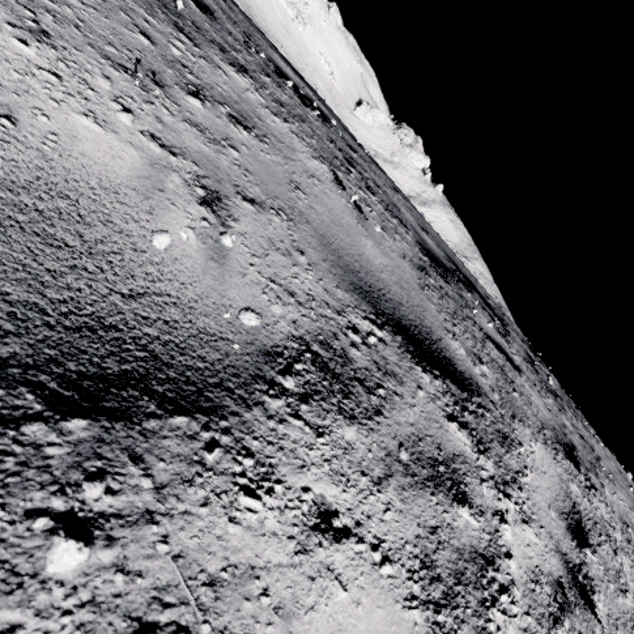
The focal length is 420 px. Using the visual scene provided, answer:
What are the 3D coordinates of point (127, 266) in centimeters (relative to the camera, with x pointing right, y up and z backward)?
(-49, 13, -105)

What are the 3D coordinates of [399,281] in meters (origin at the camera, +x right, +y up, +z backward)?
(0.49, 0.21, -2.59)

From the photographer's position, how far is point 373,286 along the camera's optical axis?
2195mm

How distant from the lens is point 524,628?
1497 millimetres

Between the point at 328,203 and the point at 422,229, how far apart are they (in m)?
3.16

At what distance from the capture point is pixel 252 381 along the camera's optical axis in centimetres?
116

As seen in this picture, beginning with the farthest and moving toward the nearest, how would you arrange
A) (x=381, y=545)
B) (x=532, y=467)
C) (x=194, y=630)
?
(x=532, y=467), (x=381, y=545), (x=194, y=630)

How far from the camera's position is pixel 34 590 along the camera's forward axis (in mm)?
581

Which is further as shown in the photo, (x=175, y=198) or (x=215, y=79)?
(x=215, y=79)

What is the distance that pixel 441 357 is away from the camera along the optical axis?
2343 mm

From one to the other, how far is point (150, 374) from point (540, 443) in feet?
9.20

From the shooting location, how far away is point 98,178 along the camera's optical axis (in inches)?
44.8

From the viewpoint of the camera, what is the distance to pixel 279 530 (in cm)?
96

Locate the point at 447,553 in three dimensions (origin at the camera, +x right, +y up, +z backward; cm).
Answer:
(43, -79, -140)

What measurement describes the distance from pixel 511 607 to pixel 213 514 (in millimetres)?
1285

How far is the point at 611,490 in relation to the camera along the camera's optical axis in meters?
4.39

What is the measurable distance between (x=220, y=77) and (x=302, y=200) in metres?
0.87

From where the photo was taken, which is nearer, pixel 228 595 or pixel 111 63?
pixel 228 595

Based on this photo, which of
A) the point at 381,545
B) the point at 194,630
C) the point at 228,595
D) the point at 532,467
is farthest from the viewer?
the point at 532,467

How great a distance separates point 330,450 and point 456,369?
4.62 feet

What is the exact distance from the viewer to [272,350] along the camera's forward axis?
4.23 feet

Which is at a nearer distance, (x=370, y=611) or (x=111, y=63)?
(x=370, y=611)

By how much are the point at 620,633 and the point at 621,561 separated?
87 cm
